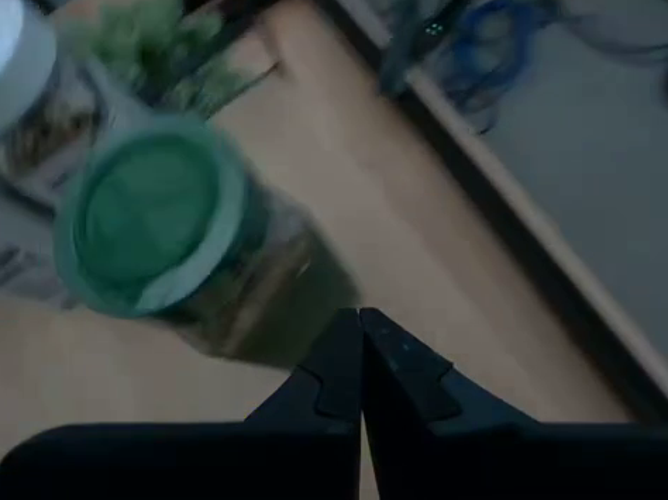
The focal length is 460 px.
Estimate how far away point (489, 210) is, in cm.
32.8
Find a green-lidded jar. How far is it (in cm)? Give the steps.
Location: (190, 251)
Opposite edges: (136, 317), (262, 186)
Size in the image = sqrt((262 - 136)^2 + (317 - 186)^2) = 182 px
Physical size: about 4.4 cm
Distance = focal length * physical size / size in the image = 460 * 4.4 / 182 = 11.1 cm
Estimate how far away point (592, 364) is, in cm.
28.1
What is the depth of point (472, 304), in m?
0.310
